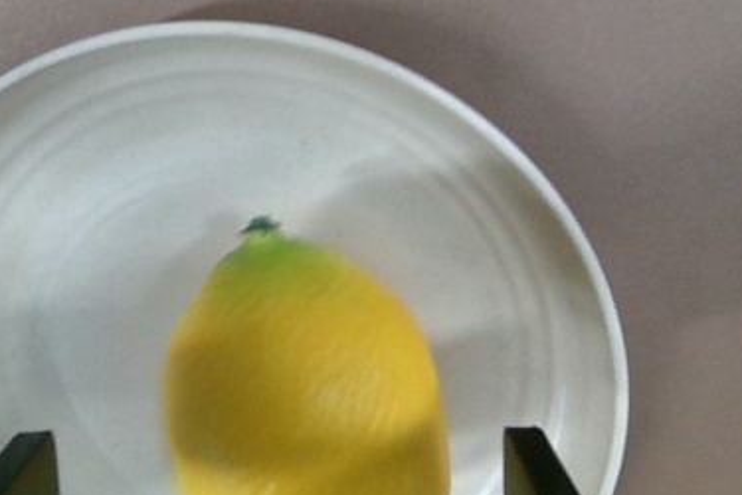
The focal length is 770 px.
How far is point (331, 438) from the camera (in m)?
0.152
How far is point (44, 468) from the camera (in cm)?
14.2
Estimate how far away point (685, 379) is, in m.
0.209
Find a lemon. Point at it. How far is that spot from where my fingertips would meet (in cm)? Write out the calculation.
Where the fingertips would meet: pixel (282, 440), depth ≈ 16.4 cm
Lemon: pixel (309, 420), depth ≈ 15.2 cm
Forward = object depth - fingertip depth = 15.2 - 16.4 = -1.2 cm
Right of the fingertips ≈ 0.6 cm
Down from the fingertips ≈ -0.8 cm
Distance = √(forward² + right² + down²) = √((-1.2)² + 0.6² + (-0.8)²) = 1.6 cm
